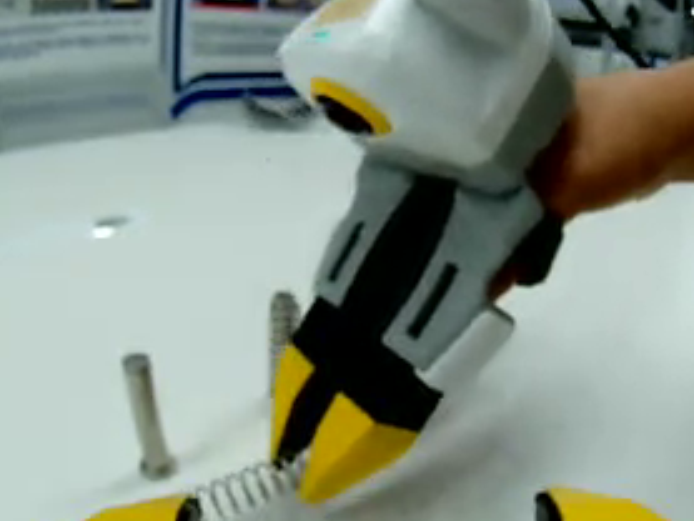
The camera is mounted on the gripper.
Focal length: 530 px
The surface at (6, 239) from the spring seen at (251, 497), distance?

That's roughly 16.1 in.

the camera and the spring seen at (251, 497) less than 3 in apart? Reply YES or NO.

NO.

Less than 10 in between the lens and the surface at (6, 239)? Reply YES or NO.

NO.

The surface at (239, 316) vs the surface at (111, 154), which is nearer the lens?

The surface at (239, 316), it seems.

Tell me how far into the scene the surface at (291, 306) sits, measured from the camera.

Roughly 9.8 in.

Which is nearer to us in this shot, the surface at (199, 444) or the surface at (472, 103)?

Pretty sure it's the surface at (472, 103).

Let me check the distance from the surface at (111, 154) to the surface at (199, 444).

About 29.8 in.

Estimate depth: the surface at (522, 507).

The camera is 7.9 in from the surface at (522, 507).

